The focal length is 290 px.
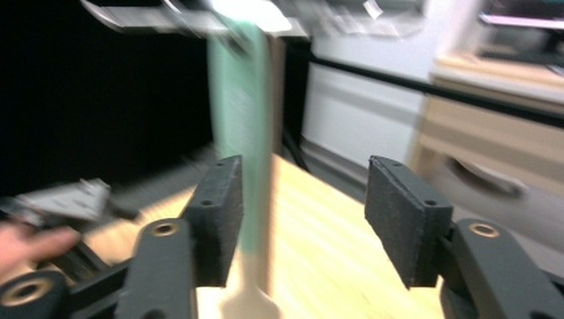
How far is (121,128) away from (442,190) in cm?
179.5

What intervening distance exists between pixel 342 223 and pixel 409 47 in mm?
1121

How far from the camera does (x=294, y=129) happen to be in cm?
172.5

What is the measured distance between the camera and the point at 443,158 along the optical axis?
78.26 inches

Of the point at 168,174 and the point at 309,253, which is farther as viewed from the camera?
the point at 168,174

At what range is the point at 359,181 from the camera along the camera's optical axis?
1715mm

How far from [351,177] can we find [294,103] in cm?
56.5

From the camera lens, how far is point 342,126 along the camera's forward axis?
174.4cm

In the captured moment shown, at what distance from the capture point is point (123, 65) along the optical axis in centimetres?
131.0

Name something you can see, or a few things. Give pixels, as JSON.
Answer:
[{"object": "blurred green handle", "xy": [242, 120]}]

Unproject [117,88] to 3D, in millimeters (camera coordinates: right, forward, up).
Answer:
(-759, 1333, 329)

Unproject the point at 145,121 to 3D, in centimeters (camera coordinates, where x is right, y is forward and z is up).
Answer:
(-70.4, 149.4, 19.5)

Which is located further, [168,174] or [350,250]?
[168,174]

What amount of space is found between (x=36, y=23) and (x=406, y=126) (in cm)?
162.2

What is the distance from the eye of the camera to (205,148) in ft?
6.060

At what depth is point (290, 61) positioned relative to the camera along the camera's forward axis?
4.897 ft

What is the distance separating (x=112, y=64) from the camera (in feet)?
4.183
